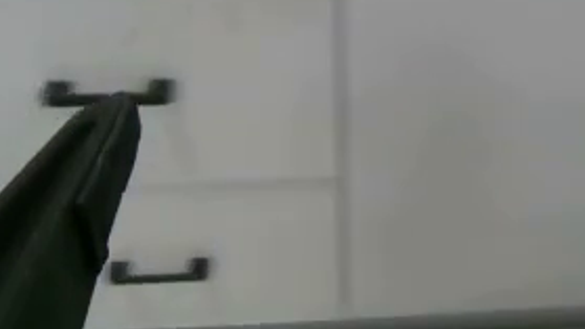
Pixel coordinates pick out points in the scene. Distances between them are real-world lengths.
The direct distance between pixel <460, 122> and pixel <569, 202> works out to 16 centimetres.
From the viewpoint of this photo, pixel <401, 177> is 64 centimetres away.
Measured in 3D, the distance from pixel <460, 143> to pixel <477, 172> is 4 centimetres.
From the viewpoint of this photo, pixel <569, 202> is 66 centimetres away.
Pixel <401, 177> lies at a distance from pixel <198, 273> of about 23 centimetres.
